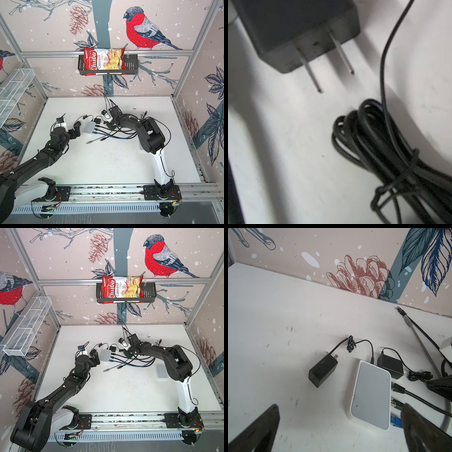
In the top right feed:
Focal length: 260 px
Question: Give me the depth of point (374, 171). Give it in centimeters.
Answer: 9.9 cm

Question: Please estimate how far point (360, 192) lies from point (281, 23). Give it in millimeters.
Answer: 63 mm

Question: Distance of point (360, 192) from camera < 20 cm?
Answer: yep

